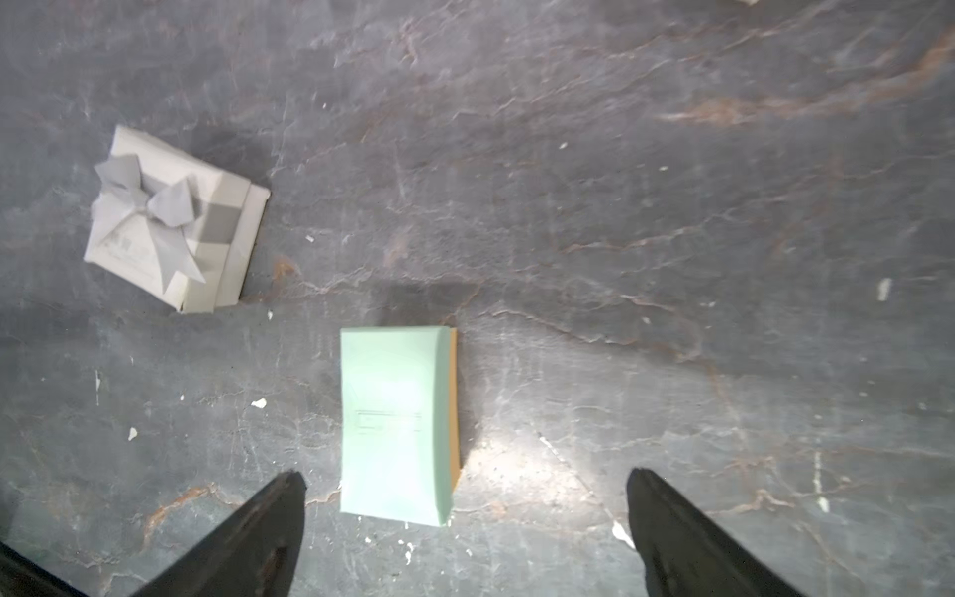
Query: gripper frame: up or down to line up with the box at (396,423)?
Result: To aim directly at the box at (396,423), the end effector must shift, in its own frame, down.
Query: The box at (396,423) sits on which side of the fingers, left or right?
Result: From the hand's current position, the box is to the left.
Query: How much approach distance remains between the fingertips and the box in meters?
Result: The gripper's remaining advance to be level with the box is 0.049 metres.
